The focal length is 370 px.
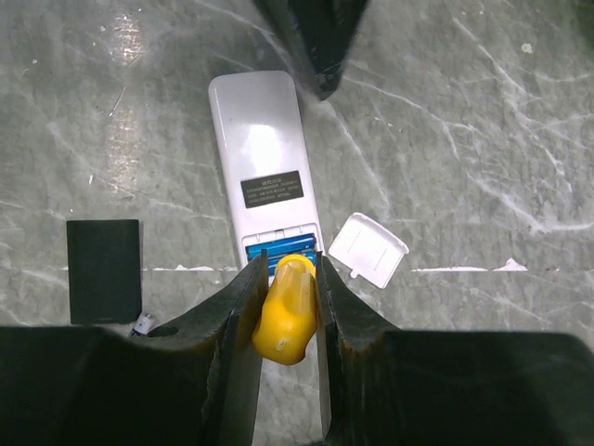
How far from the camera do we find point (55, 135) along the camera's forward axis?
0.718 feet

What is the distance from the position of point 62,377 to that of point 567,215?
1.163 feet

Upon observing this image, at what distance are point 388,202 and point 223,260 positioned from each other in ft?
0.401

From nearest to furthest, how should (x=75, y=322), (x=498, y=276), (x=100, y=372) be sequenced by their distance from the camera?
(x=100, y=372)
(x=75, y=322)
(x=498, y=276)

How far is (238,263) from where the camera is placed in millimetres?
239

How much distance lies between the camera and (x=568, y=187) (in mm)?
297

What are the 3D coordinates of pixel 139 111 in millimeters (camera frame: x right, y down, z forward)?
(-104, -69, 230)

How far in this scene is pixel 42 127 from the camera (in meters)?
0.218

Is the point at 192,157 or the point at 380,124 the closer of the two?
the point at 192,157

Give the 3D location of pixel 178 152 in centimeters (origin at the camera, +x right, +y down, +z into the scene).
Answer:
(-8.0, -4.4, 23.3)

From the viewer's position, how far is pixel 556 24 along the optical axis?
0.300 metres

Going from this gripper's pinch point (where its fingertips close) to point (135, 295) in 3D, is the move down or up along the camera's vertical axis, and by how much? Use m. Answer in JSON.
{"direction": "down", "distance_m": 0.027}

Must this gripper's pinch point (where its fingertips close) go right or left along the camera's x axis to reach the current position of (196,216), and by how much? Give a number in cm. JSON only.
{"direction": "left", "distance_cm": 6.4}

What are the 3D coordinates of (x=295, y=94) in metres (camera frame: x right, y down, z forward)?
(-0.005, -0.082, 0.238)

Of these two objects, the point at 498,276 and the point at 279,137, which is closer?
the point at 279,137

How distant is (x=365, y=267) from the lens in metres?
0.254

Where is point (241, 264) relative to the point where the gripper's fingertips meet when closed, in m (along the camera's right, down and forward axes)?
(-0.034, 0.009, 0.080)

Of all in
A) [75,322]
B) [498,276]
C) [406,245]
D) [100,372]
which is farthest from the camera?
[498,276]

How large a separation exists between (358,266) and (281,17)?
16.3 cm

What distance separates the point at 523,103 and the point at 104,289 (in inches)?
13.12

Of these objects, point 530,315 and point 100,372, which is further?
point 530,315

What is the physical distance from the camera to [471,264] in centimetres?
27.5

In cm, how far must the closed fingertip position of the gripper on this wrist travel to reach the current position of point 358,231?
11.4

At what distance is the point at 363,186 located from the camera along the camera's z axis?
259 mm

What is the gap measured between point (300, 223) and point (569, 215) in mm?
229

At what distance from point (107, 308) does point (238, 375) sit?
16.6 cm

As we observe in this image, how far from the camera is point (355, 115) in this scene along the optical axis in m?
0.260
